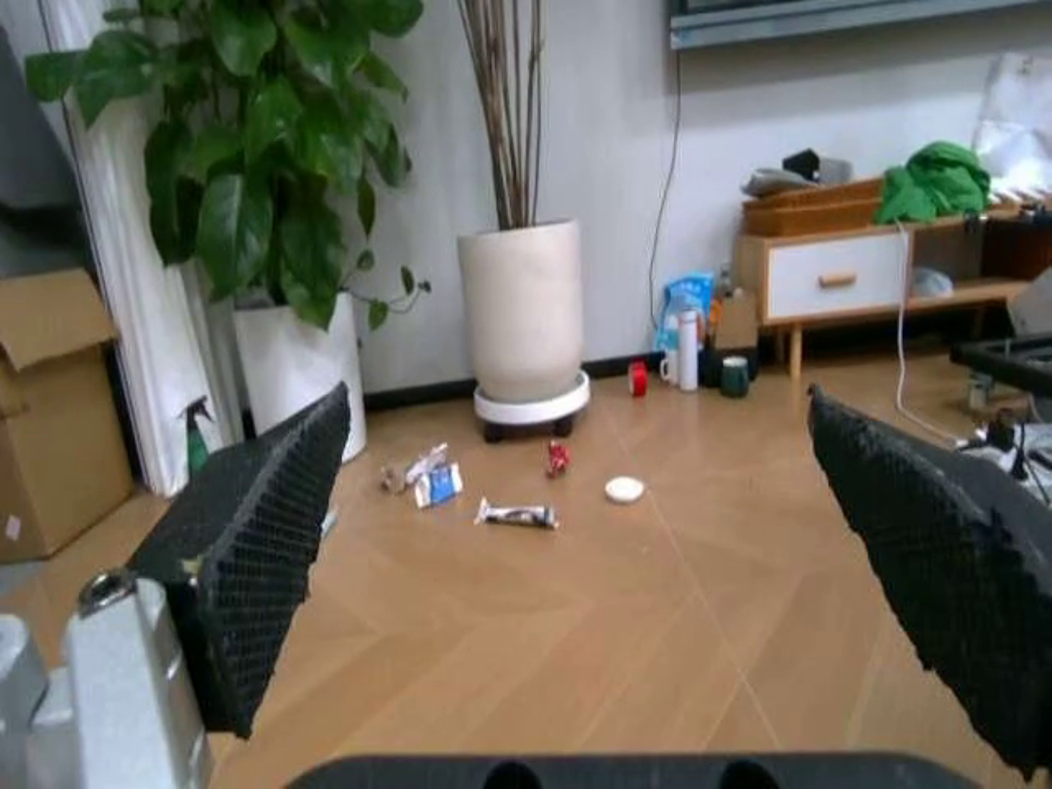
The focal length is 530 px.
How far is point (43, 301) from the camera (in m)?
1.384
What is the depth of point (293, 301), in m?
1.507
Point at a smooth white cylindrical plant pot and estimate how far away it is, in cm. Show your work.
Location: (520, 275)
Opposite edges: (469, 322), (581, 307)
Apparent size = sqrt((581 - 469)^2 + (322 - 307)^2) = 113 px
Real size: about 35.1 cm
Distance from the camera = focal length * real size / apparent size = 530 * 35.1 / 113 = 164.6 cm
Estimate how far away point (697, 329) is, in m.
1.878
